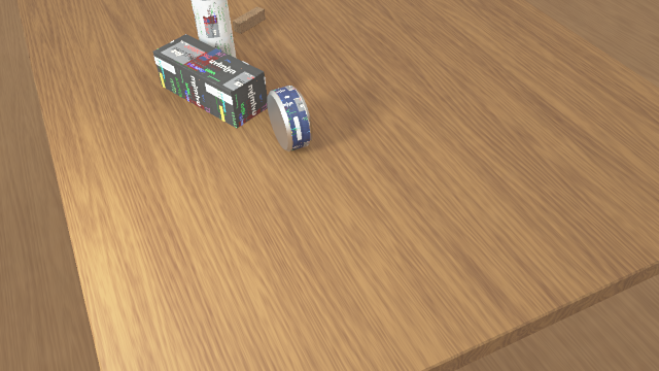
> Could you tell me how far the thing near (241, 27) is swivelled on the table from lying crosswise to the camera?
~52 deg
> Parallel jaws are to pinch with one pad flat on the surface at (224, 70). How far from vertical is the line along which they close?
~0 deg
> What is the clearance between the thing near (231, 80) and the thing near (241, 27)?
~4.9 in
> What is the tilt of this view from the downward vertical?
~47 deg
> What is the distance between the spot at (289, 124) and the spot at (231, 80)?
~5.3 in
